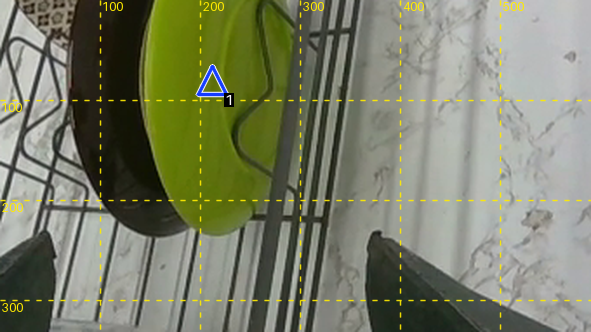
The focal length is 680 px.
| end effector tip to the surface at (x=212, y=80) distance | 14.9 cm |
